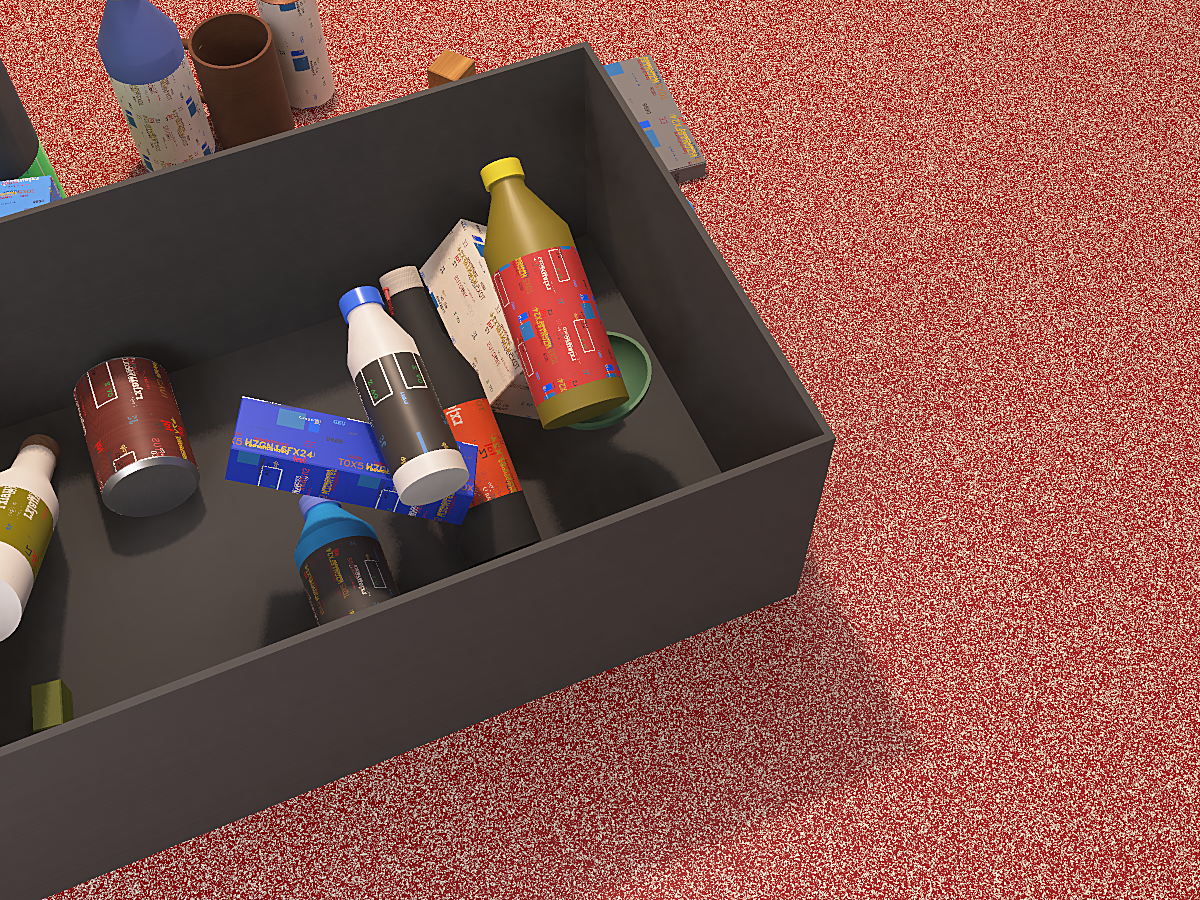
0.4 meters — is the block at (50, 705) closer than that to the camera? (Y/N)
N
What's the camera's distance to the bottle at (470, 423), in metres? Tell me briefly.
Seen from the camera, the bottle at (470, 423) lies at a depth of 1.033 meters.
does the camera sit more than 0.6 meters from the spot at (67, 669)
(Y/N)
Y
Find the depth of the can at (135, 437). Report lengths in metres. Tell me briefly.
From where the picture was taken, the can at (135, 437) is about 1.054 meters away.
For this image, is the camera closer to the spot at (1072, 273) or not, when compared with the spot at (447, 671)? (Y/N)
N
